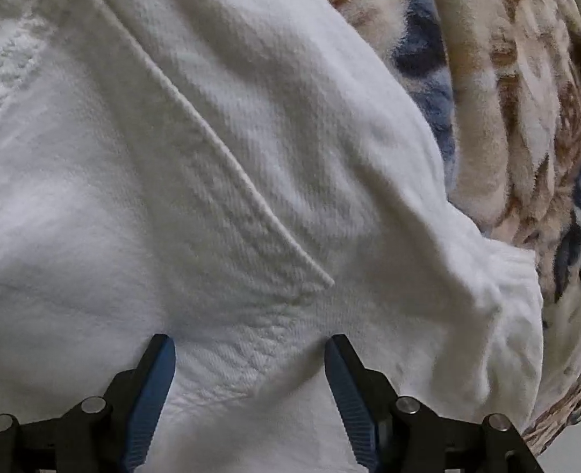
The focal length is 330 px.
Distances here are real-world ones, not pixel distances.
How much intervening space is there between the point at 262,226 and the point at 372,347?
0.240 feet

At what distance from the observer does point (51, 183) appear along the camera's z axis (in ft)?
0.249

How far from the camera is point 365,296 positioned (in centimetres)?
12.4

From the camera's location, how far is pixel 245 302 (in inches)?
4.27

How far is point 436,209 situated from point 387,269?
0.097 feet

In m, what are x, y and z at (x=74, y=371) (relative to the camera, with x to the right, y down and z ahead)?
(-0.072, 0.046, 0.088)

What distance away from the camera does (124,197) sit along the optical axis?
8.8 centimetres

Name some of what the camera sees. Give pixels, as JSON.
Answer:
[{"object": "floral blanket", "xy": [487, 50]}]

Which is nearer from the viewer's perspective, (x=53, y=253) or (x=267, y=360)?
(x=53, y=253)

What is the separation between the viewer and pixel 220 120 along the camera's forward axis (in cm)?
8.4

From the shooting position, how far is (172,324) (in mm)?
104

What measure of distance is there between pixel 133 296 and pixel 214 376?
4.6 cm

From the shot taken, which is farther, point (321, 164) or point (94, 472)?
point (321, 164)

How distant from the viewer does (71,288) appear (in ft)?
0.271

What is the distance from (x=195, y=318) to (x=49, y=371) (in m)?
0.057

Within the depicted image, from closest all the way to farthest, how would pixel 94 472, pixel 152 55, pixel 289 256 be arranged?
pixel 94 472, pixel 152 55, pixel 289 256

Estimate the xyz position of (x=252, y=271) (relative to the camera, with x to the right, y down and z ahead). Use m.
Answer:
(-0.012, 0.011, 0.103)

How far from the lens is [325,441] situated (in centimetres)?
12.8
